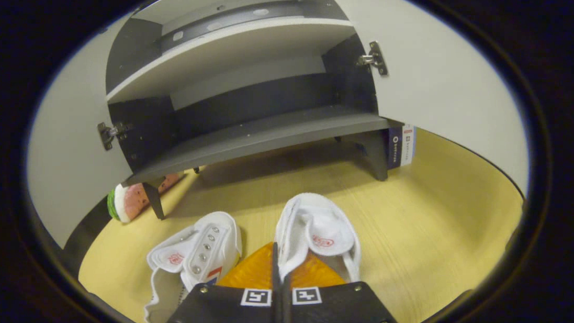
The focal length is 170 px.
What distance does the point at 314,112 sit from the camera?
37.0cm

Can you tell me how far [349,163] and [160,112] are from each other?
1.673ft

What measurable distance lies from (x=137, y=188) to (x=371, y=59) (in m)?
0.560

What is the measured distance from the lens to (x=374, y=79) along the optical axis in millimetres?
202

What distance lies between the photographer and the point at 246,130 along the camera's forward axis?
0.325m

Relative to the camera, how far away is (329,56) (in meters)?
0.342

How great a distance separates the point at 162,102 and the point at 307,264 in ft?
1.758

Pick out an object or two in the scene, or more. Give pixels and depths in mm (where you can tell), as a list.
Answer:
- bench [440,227]
- shoe cabinet [257,133]: 280 mm

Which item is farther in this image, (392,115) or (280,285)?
(392,115)

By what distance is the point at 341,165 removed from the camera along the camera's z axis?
34.7 cm

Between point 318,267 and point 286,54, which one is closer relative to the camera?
point 318,267

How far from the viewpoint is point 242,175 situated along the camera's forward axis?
387 mm

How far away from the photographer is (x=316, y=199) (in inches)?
6.78

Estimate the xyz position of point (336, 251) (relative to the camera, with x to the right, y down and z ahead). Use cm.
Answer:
(4.1, 8.1, 11.3)

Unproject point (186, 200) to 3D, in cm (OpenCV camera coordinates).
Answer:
(-23.4, 9.9, 32.8)

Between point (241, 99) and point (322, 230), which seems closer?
point (322, 230)

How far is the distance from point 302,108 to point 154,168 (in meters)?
0.407

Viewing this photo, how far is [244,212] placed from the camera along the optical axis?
10.24 inches
